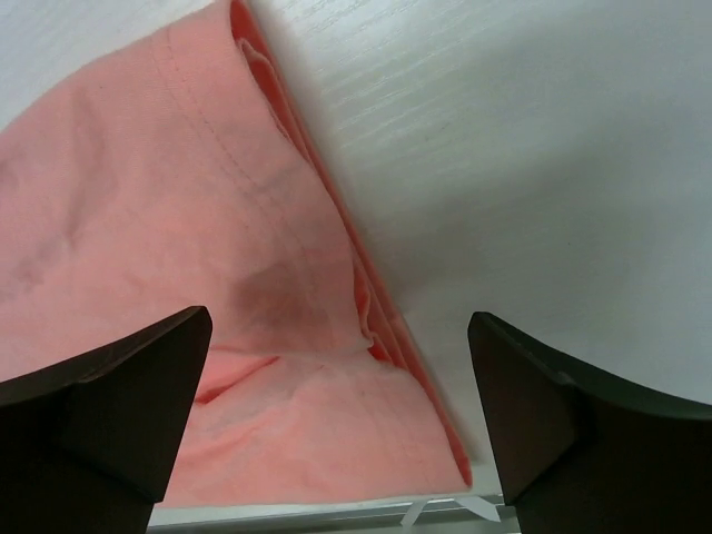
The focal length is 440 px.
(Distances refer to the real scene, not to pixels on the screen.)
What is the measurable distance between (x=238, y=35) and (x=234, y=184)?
0.047 metres

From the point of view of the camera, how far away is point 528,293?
0.166 m

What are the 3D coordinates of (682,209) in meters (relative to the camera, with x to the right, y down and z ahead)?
(0.105, -0.021, 0.139)

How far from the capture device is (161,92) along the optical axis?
140 mm

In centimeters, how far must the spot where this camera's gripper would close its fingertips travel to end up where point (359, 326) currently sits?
2.9

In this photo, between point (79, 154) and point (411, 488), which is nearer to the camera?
point (79, 154)

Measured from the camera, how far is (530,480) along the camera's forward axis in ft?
0.322

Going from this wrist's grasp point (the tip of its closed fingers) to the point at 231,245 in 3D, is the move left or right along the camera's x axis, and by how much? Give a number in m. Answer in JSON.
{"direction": "left", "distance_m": 0.041}

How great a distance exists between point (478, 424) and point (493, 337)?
0.103 m

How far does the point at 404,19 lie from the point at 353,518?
0.954 ft

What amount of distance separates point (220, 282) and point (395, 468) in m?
0.135

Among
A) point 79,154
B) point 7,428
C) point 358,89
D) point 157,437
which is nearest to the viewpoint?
point 7,428

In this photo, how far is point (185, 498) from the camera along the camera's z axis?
0.269 metres

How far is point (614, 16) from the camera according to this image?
4.55 inches

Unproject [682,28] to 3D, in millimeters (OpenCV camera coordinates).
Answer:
(86, -65, 114)

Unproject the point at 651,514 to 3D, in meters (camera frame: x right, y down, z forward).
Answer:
(0.043, 0.035, 0.063)

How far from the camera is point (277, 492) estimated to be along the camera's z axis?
0.252m

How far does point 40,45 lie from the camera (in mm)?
146

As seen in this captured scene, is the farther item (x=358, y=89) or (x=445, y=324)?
(x=445, y=324)

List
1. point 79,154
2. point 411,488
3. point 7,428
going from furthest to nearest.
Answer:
point 411,488 → point 79,154 → point 7,428

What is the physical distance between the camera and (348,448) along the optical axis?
0.740 feet

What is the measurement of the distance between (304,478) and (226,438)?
49 millimetres

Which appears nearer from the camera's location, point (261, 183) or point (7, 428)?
point (7, 428)

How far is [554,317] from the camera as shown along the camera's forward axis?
0.170m

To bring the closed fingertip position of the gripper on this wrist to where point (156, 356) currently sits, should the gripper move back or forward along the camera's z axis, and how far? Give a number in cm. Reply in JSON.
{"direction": "back", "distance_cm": 3.8}

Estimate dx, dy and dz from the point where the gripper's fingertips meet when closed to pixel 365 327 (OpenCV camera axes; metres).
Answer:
(0.010, 0.005, 0.029)
